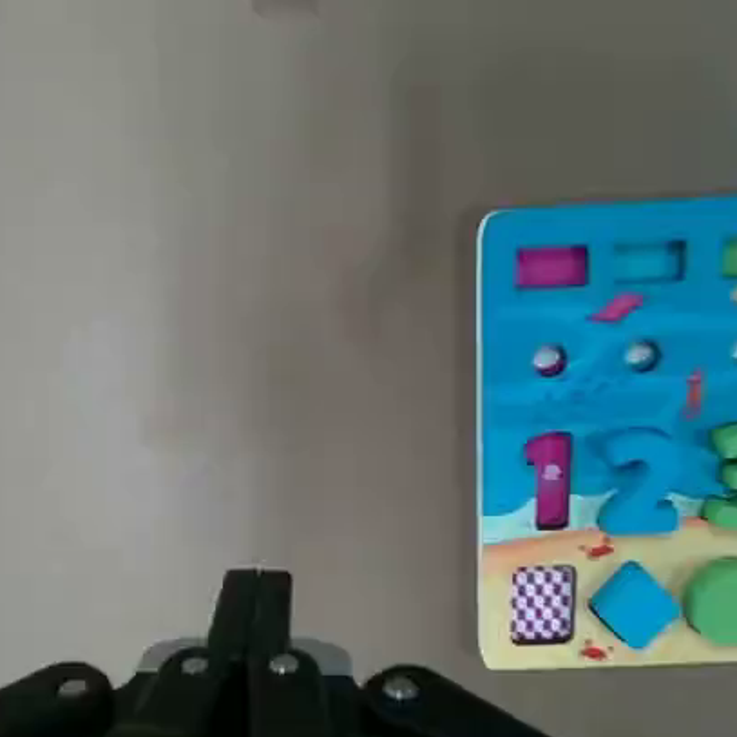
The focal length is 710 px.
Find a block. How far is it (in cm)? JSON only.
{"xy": [634, 607], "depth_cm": 26.3}
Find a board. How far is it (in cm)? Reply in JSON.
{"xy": [676, 348], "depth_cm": 24.4}
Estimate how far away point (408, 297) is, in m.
0.25
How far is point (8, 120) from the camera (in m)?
0.24
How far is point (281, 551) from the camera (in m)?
0.27
